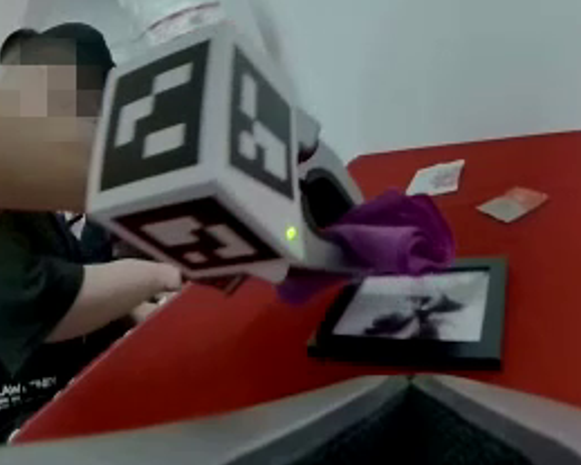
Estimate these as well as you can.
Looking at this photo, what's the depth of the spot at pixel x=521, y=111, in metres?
Estimated at 0.493 metres.
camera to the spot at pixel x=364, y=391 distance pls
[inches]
Estimated at 3.8 inches.
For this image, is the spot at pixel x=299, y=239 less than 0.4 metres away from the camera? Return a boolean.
true
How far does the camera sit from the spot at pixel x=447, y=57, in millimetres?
The camera is 538 millimetres from the spot at pixel x=447, y=57.
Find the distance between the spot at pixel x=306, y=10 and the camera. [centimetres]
Around 68.6 centimetres.
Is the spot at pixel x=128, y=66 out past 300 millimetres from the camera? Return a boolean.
false
